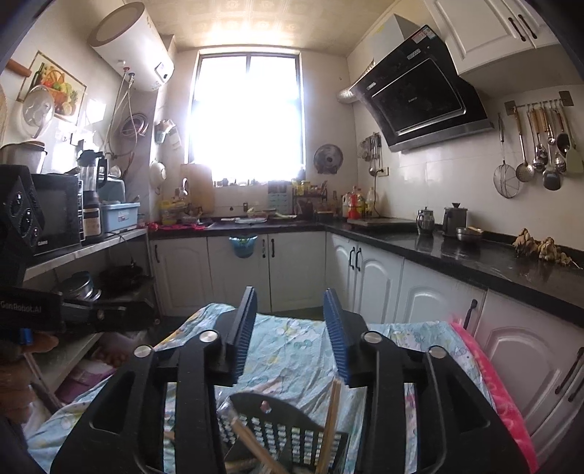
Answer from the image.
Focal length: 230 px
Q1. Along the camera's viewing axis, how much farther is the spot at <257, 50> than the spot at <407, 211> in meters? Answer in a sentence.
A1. I'd say 0.36 m.

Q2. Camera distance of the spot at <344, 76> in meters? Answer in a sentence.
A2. Its depth is about 1.98 m.

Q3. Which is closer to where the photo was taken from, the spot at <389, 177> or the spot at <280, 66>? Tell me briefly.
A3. The spot at <389, 177>, it seems.

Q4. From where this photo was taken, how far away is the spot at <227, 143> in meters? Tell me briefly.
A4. 1.93 m.

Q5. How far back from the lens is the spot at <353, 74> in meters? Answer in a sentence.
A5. I'd estimate 1.90 m.

